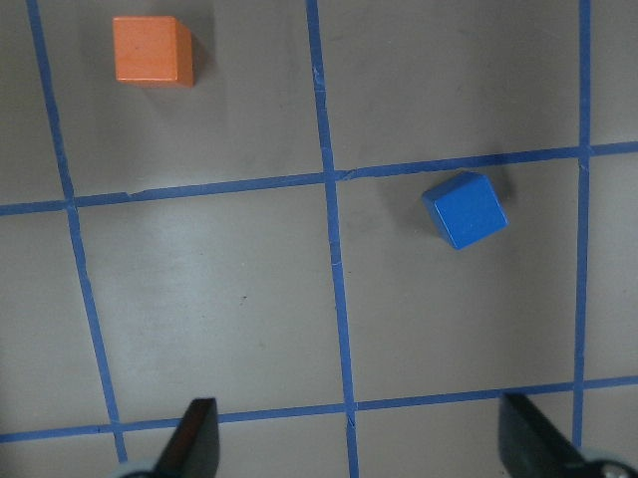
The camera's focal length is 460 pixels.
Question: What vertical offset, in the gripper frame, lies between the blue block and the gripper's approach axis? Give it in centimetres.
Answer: 5.5 up

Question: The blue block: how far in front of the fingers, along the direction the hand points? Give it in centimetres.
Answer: 23.4

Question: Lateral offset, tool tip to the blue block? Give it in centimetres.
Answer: 10.8 right

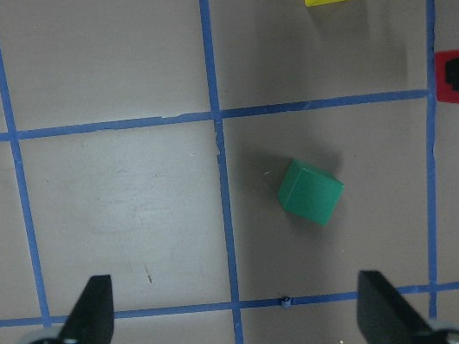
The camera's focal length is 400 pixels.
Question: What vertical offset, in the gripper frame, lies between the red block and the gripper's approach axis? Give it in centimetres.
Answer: 7.2 up

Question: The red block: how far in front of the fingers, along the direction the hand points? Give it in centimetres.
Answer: 26.6

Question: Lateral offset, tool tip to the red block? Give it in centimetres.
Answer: 24.1 right

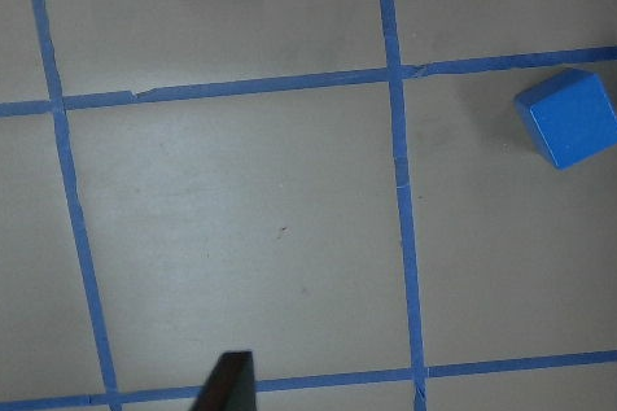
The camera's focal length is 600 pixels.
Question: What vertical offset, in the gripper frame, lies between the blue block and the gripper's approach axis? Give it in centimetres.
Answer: 4.9 up

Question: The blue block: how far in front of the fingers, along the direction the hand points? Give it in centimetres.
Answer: 23.6

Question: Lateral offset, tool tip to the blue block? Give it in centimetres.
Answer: 10.4 right

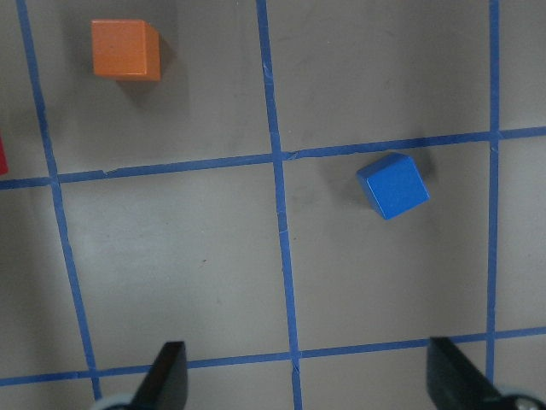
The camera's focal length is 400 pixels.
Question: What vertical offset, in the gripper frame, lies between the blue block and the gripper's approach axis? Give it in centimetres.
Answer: 5.5 up

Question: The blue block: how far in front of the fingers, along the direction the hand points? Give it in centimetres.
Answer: 23.4

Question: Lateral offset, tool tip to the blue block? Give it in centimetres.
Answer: 10.0 right

